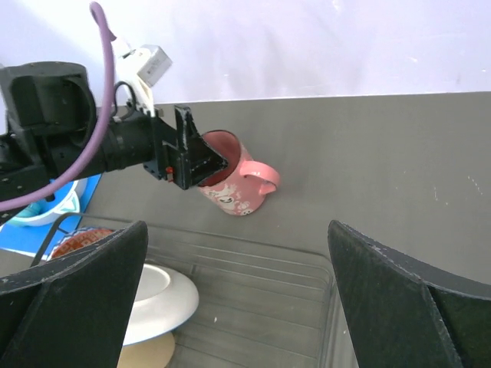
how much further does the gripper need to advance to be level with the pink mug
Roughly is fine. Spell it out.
Eighteen centimetres.
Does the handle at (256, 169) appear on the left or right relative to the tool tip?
Right.
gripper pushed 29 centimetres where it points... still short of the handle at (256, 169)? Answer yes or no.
No.
